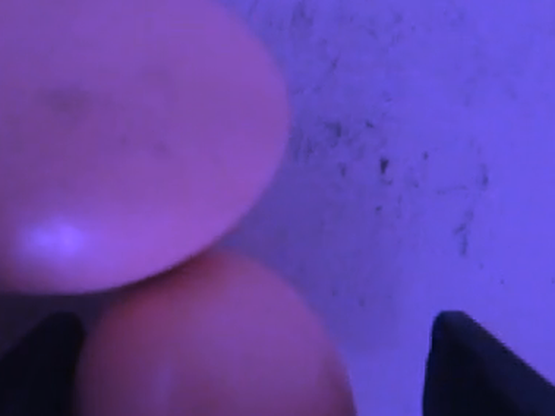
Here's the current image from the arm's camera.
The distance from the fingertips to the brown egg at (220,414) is 0.034 m.
